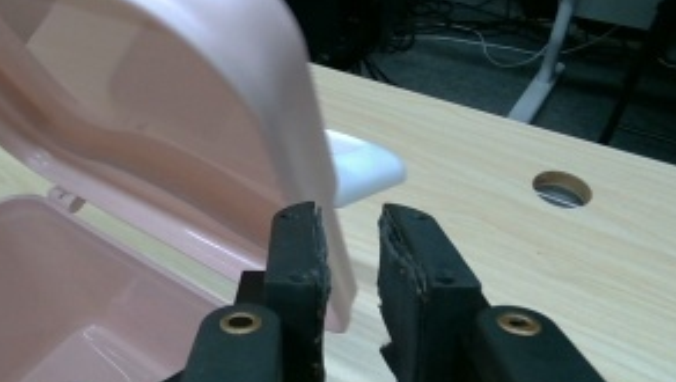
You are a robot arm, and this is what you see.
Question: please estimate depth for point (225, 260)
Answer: 8.7 in

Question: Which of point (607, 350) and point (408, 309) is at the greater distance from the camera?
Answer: Point (607, 350)

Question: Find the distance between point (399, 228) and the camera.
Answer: 3.8 in

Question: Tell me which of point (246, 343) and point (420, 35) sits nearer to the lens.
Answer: Point (246, 343)

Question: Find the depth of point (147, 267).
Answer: 9.4 in

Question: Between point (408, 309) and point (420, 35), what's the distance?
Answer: 83.3 in

